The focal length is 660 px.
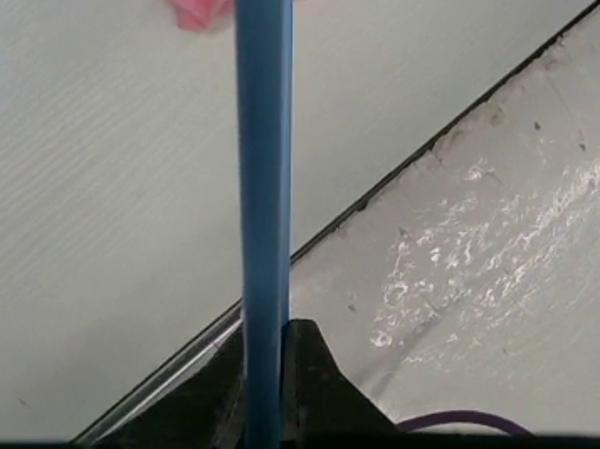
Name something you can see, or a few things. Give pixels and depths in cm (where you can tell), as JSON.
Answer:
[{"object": "hanger", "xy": [264, 95]}, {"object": "worktop", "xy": [22, 229], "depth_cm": 34.0}]

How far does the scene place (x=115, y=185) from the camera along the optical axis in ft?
1.14

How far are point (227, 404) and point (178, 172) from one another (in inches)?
10.39

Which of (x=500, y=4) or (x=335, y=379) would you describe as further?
(x=500, y=4)

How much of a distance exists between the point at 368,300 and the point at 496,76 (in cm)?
15.2

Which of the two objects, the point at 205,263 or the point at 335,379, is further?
the point at 205,263

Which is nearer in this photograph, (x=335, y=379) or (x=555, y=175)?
(x=335, y=379)

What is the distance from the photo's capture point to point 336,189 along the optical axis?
378mm

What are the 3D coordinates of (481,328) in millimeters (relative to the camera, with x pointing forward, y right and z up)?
(420, 117, -67)

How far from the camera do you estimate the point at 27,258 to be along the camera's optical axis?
34.3 cm

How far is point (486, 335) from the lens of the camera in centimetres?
42.2

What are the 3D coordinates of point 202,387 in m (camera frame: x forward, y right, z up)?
(0.100, -0.015, -0.025)

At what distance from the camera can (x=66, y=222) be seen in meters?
0.34

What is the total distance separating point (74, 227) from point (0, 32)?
101 mm

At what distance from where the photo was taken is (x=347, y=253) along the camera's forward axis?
0.39m

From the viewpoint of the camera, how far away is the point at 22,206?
0.34m

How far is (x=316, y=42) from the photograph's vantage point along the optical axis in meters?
0.36

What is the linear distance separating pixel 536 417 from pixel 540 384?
25mm
